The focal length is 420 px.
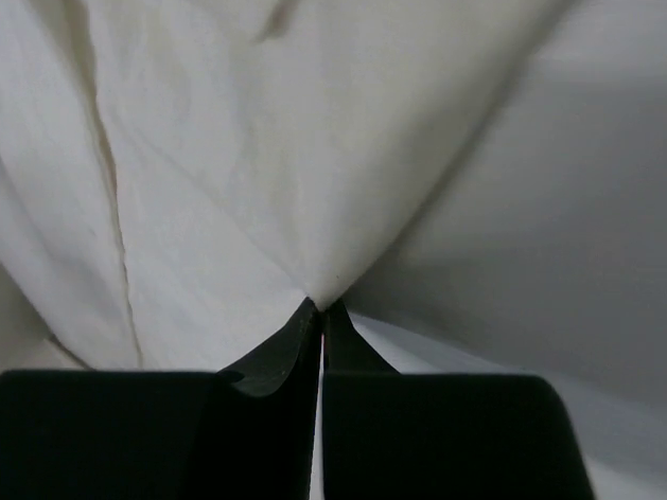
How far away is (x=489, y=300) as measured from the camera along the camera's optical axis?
0.349ft

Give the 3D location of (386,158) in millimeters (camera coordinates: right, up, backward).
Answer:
(13, 22, -99)

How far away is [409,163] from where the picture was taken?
96mm

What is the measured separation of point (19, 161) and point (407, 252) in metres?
0.28

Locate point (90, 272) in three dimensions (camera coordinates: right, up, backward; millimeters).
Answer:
(-184, -17, -316)

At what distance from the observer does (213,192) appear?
155mm

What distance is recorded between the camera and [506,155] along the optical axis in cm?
8.3

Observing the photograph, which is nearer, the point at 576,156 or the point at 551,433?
the point at 551,433

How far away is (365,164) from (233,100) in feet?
0.16

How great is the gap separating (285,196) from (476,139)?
64 mm

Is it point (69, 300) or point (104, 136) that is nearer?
point (104, 136)

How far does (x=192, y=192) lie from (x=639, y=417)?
0.16 m

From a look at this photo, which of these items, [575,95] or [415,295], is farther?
[415,295]

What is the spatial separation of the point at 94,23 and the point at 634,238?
174 millimetres

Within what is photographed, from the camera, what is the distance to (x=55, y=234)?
1.046 ft

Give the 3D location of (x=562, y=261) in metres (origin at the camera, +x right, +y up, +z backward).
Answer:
(0.050, -0.002, -0.089)

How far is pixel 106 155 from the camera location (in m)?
0.19

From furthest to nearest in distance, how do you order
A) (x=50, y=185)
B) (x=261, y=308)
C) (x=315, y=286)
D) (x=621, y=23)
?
(x=50, y=185) > (x=261, y=308) > (x=315, y=286) > (x=621, y=23)

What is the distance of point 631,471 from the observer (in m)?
0.11

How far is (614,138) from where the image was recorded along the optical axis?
7.1 cm

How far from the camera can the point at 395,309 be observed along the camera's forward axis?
0.13 m

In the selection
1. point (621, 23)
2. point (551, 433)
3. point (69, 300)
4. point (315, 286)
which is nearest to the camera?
point (551, 433)

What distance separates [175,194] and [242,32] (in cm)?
8.5
